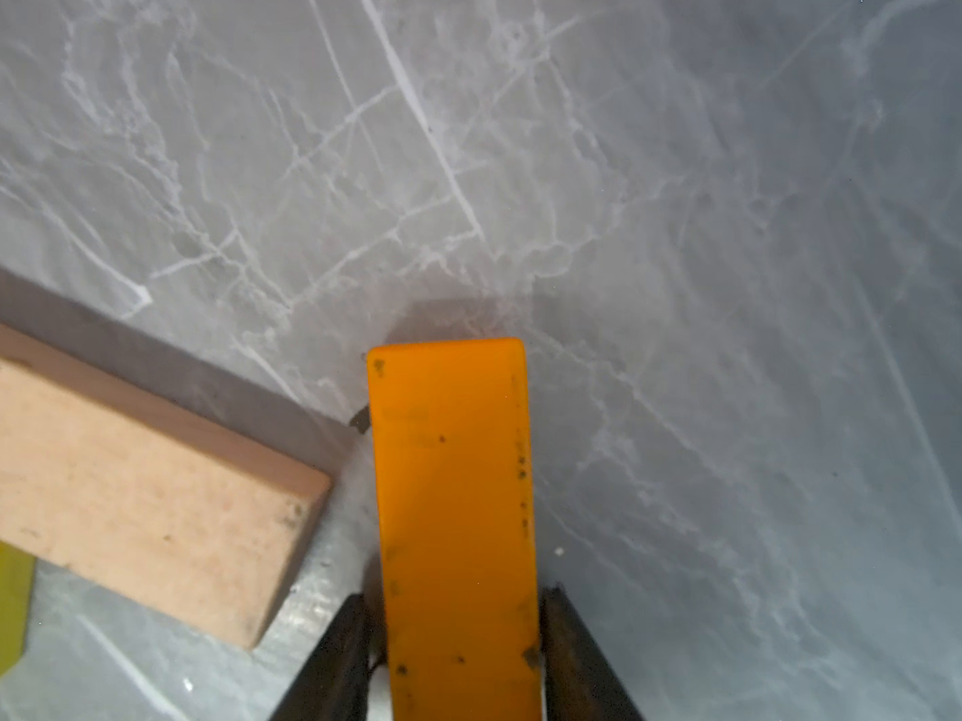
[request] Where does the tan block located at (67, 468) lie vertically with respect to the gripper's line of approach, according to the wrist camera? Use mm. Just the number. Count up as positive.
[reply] 33
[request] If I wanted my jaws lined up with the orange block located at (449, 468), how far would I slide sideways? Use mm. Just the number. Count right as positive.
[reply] -2
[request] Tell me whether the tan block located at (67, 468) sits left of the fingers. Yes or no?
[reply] Yes.
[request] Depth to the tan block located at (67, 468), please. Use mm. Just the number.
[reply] 85
